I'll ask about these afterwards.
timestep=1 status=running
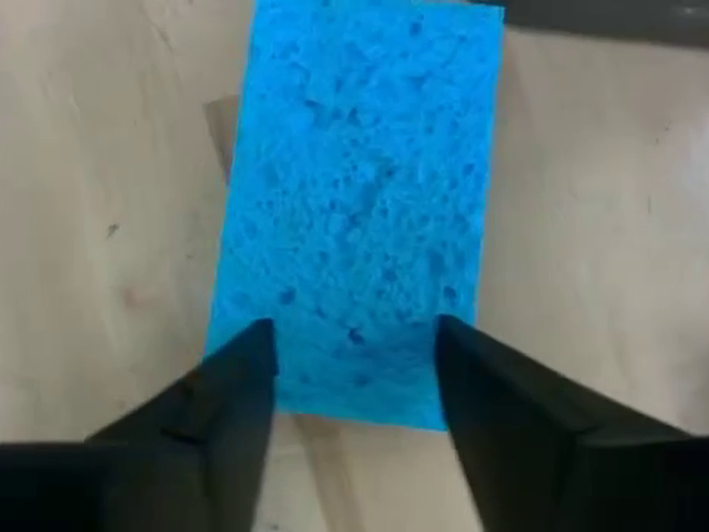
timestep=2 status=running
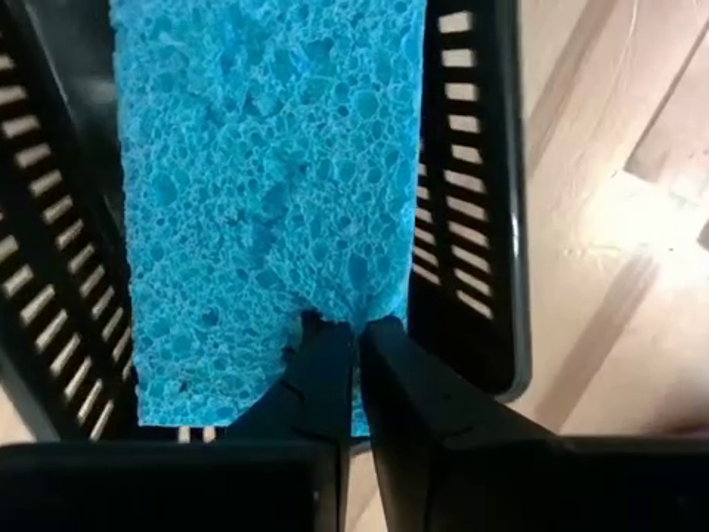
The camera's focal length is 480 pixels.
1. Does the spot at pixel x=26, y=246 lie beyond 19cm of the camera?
No.
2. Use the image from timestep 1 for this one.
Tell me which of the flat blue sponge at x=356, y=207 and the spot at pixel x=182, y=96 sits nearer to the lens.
Should be the flat blue sponge at x=356, y=207.
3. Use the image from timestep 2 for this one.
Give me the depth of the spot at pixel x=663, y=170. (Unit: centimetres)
It's about 19.0cm away.
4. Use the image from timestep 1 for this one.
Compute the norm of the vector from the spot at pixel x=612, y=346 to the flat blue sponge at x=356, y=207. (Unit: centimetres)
roughly 8.6cm
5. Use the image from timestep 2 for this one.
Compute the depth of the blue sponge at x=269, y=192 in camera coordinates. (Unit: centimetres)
Its depth is about 9.8cm.
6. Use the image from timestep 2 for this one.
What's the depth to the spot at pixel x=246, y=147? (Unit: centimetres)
Its depth is about 9.6cm.
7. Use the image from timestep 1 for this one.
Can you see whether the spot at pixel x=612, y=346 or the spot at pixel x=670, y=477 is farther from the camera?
The spot at pixel x=612, y=346 is the farther one.
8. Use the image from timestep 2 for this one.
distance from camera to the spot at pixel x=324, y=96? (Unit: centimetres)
About 9.5cm.
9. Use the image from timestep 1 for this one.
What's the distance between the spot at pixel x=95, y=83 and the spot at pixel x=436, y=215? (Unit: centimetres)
~10.8cm
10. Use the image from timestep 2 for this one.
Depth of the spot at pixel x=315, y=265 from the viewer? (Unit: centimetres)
10.3cm from the camera.
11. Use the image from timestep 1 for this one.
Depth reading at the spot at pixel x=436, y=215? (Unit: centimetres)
Around 11.7cm.
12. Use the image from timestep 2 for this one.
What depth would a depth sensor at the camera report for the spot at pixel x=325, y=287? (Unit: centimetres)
Looks like 10.4cm.
